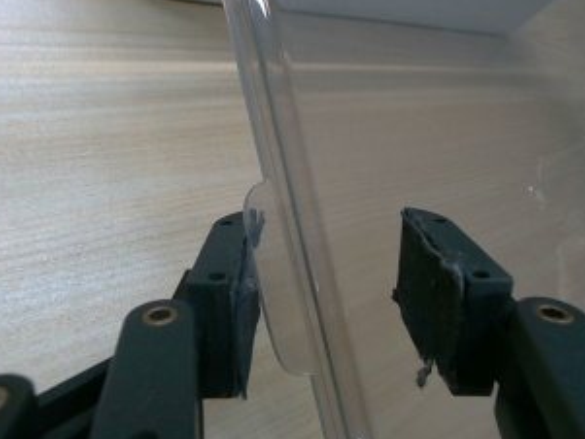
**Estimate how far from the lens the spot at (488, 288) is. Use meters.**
0.07 meters

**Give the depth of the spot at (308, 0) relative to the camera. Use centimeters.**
19 centimeters

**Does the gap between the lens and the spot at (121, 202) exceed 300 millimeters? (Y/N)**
N

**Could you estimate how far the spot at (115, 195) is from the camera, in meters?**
0.13 meters

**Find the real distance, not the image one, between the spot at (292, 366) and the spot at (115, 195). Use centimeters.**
7 centimeters

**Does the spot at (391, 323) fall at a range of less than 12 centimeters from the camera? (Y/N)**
N

